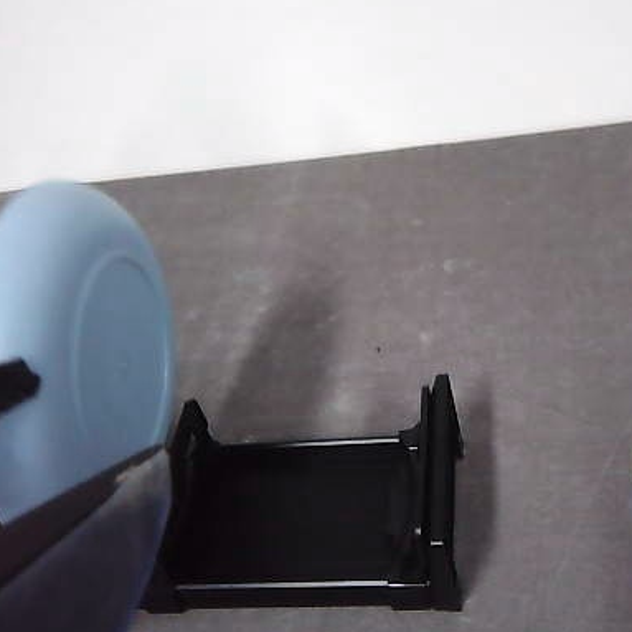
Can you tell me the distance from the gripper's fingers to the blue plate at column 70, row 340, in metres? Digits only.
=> 0.257
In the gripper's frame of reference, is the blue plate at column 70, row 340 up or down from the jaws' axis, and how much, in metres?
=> 0.059 down
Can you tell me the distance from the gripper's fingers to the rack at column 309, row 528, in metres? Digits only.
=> 0.377
